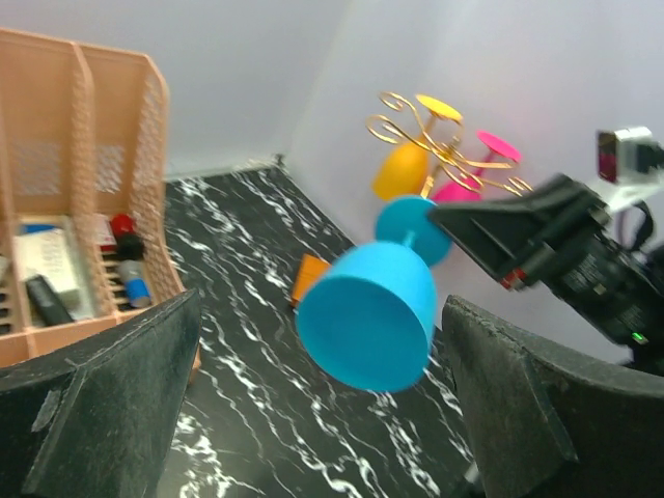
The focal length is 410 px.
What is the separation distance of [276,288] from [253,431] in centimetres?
24.6

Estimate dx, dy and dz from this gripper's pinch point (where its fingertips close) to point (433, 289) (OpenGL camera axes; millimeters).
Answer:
(72, -6, -112)

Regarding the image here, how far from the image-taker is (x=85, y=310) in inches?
19.77

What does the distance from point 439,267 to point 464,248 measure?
1.543 ft

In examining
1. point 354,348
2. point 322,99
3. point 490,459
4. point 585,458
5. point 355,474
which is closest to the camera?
point 585,458

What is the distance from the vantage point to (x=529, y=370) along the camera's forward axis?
0.084m

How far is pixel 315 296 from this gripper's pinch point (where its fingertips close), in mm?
96

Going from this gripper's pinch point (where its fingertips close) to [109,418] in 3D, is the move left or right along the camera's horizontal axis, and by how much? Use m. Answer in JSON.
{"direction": "left", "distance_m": 0.044}

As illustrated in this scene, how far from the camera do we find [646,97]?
527 mm

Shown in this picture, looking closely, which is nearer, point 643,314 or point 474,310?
point 474,310

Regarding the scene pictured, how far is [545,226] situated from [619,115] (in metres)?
0.361

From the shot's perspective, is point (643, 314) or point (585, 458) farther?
point (643, 314)

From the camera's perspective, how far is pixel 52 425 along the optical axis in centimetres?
6.8

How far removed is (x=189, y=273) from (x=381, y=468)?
39.7 centimetres

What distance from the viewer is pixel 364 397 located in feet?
1.979

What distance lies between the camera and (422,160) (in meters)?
0.655

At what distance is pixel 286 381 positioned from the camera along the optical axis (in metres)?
0.572

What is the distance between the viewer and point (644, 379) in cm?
7.1

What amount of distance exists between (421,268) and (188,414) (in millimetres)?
363

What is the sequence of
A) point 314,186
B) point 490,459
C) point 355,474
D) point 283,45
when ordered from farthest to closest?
1. point 314,186
2. point 283,45
3. point 355,474
4. point 490,459

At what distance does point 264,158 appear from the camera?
3.230ft

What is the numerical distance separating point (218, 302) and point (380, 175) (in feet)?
1.103

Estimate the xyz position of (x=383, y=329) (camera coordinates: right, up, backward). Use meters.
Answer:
(0.034, -0.045, -0.235)

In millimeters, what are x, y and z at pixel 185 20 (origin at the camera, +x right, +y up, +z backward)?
(-218, 362, -630)

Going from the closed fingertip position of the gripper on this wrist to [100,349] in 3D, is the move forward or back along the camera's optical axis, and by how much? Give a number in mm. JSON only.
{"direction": "back", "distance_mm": 60}

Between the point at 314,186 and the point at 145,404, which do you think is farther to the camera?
the point at 314,186

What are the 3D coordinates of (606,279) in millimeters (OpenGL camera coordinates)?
(227, -22, -324)
